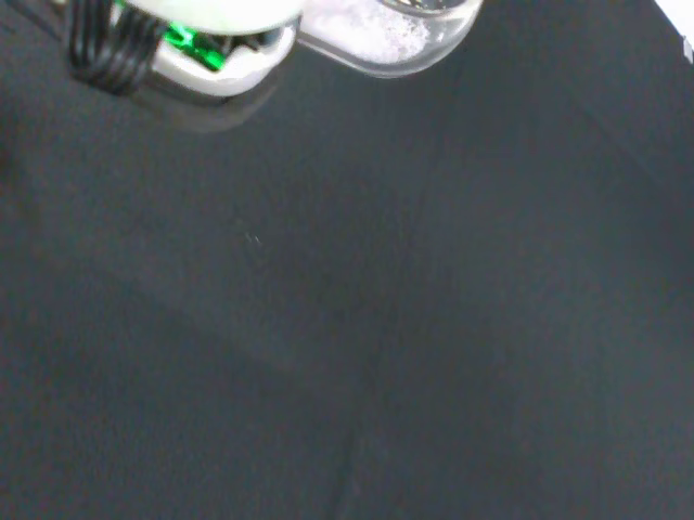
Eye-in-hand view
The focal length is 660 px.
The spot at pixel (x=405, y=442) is zero centimetres above the table.
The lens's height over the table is twenty-nine centimetres.
